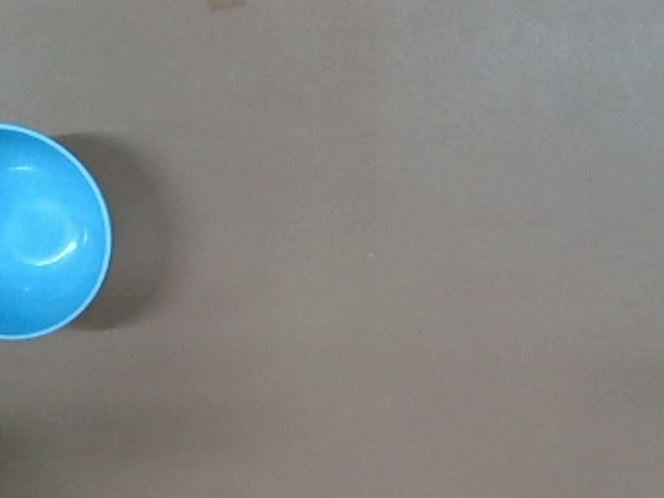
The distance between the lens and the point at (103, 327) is fifty-four centimetres.
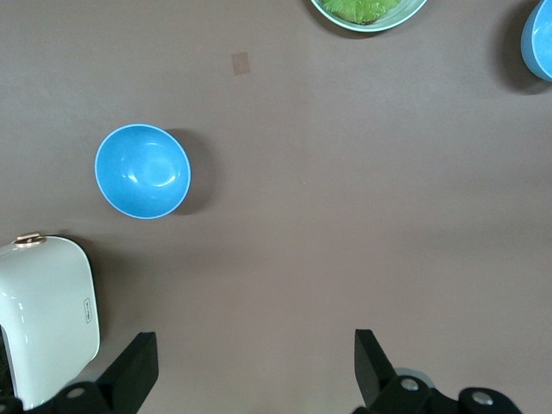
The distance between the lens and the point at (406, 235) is fifty-five centimetres.
